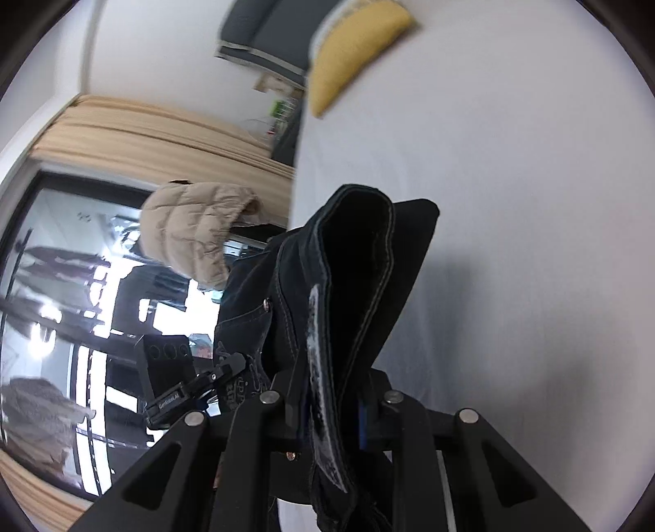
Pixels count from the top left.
Let me know whether pixel [448, 287] is farther from the camera than 40 cm.
[a] Yes
[b] No
b
Which of these is closer to the viewer: pixel [155, 255] or pixel [355, 110]?
[a] pixel [155, 255]
[b] pixel [355, 110]
b
i need the depth for pixel [511, 438]
[a] 5.7 cm
[b] 10.9 cm
[c] 3.0 cm
b
